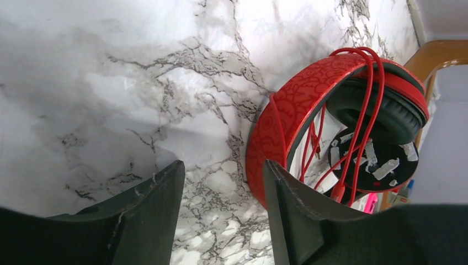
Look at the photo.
how far do the fingers have to go forward to get to the red headset at [336, 81]
Use a full sentence.
Ignoring sideways offset, the red headset at [336, 81] is ahead of the fingertips along the gripper's pointing direction by 4.7cm.

Would the gripper have to move left or right to meet the red headset at [336, 81]? Use a full sentence.
Horizontally, the red headset at [336, 81] is offset from the gripper to the right.

